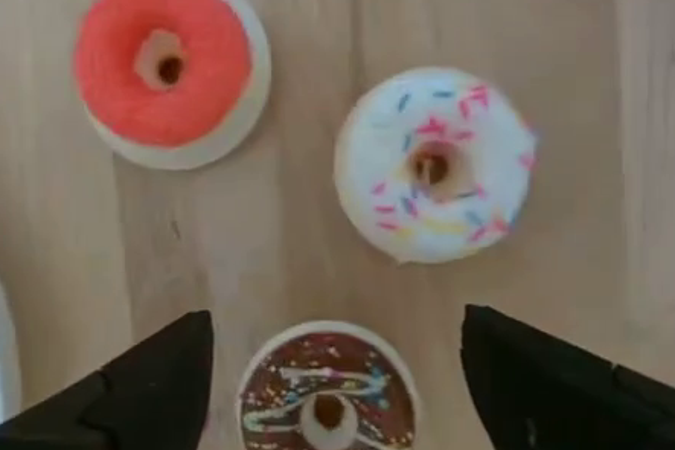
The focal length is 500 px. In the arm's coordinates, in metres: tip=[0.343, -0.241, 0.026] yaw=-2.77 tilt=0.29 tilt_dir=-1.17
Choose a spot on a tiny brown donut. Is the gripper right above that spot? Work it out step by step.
Tiny brown donut: at (329, 401)
Going straight down, the gripper lands at: (325, 296)
Error right in the image ~ 0.000 m
Error up in the image ~ -0.025 m
Image right, in the arm's axes = (cos(yaw), sin(yaw)) = (cos(-2.77), sin(-2.77)) = (-0.932, -0.363)
Image up, in the arm's axes = (-sin(yaw), cos(yaw)) = (0.363, -0.932)
Move = error right * image right + error up * image up = 0.000 * (-0.932, -0.363) + (-0.025) * (0.363, -0.932) = (-0.009, 0.023) m
Goal = tip + move = (0.343, -0.241) + (-0.009, 0.023) = (0.334, -0.218) m
Distance to move = sqrt((-0.009)**2 + 0.023**2) = 0.025 m
Lined up (within 0.02 m)? 0.025 >= 0.02, so no
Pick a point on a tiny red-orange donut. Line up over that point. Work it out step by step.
Tiny red-orange donut: at (153, 2)
Going straight down, the gripper lands at: (325, 296)
Error right in the image ~ -0.041 m
Error up in the image ~ 0.073 m
Image right, in the arm's axes = (cos(yaw), sin(yaw)) = (cos(-2.77), sin(-2.77)) = (-0.932, -0.363)
Image up, in the arm's axes = (-sin(yaw), cos(yaw)) = (0.363, -0.932)
Move = error right * image right + error up * image up = -0.041 * (-0.932, -0.363) + 0.073 * (0.363, -0.932) = (0.065, -0.053) m
Goal = tip + move = (0.343, -0.241) + (0.065, -0.053) = (0.408, -0.294) m
Distance to move = sqrt(0.065**2 + (-0.053)**2) = 0.084 m
Lined up already (within 0.02 m)? 0.084 >= 0.02, so no
